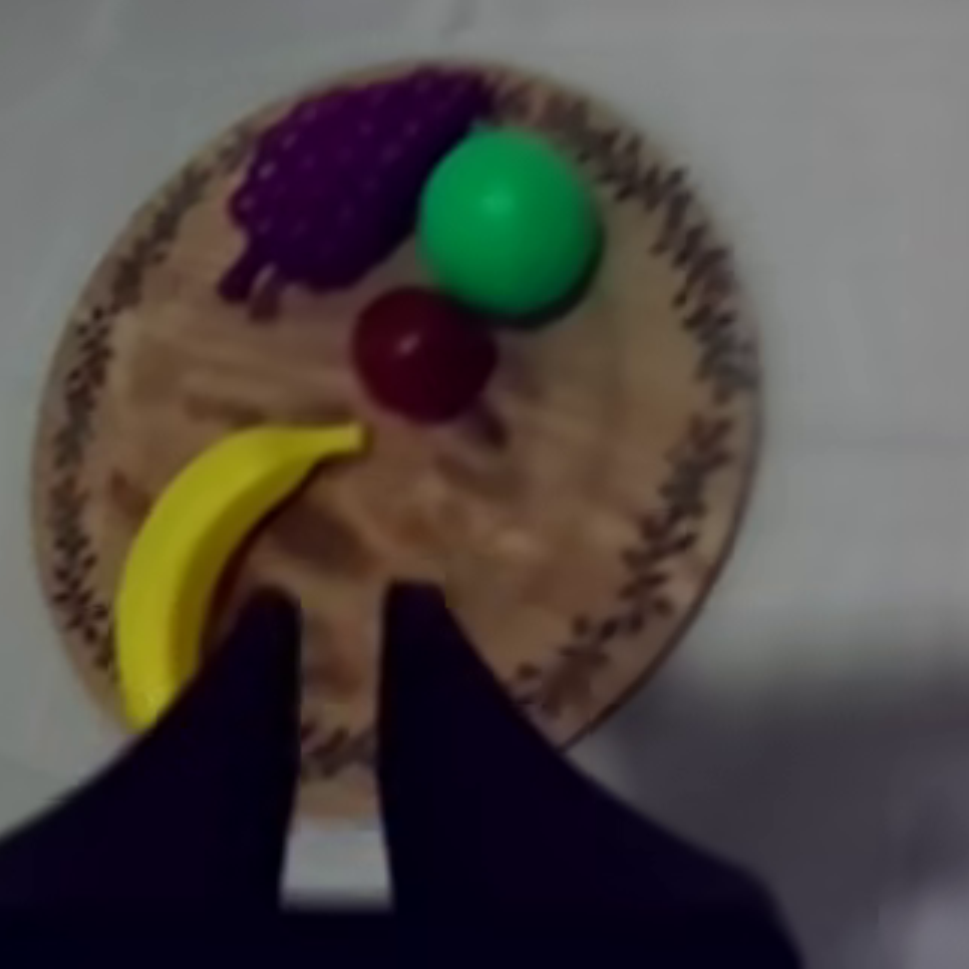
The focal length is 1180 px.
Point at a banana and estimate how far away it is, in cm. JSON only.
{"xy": [194, 546], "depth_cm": 42.1}
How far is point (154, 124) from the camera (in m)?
0.558
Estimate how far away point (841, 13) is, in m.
0.424
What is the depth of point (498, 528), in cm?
40.8
